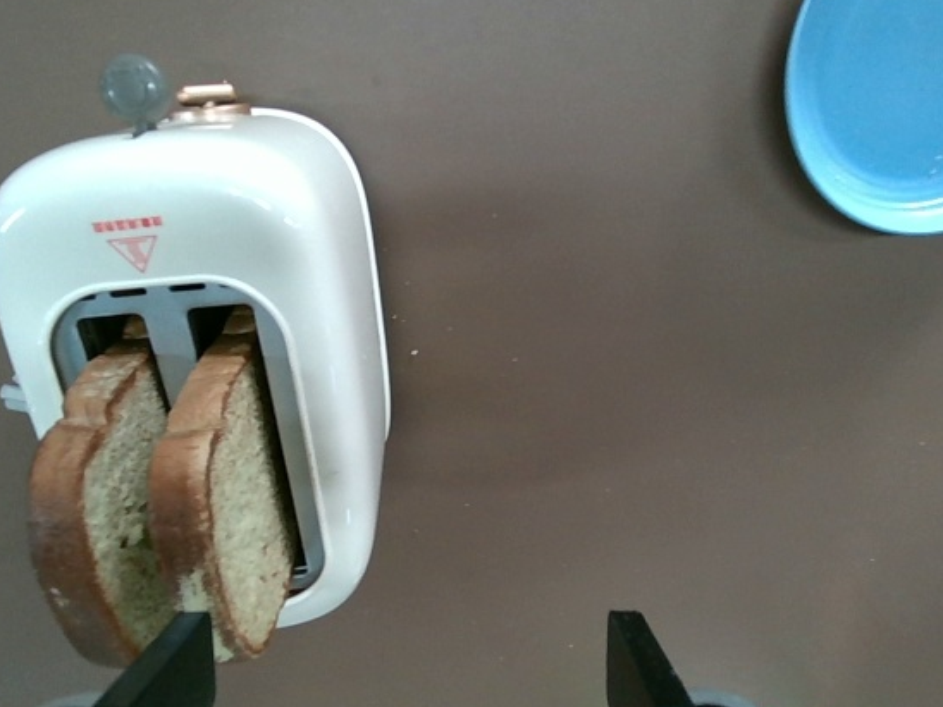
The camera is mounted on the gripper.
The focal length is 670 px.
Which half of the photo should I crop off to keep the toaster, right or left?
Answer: right
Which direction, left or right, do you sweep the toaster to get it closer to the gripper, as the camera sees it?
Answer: right
